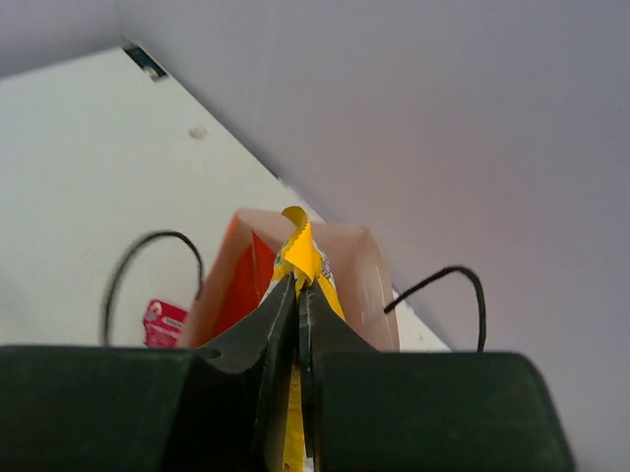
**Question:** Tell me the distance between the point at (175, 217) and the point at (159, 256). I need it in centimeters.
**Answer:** Around 7.0cm.

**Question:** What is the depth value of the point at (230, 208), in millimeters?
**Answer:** Around 618mm.

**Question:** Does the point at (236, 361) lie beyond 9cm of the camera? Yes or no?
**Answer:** No.

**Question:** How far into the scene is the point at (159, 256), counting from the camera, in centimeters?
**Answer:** Around 54.7cm.

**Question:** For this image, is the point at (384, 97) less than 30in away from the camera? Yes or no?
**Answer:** Yes.

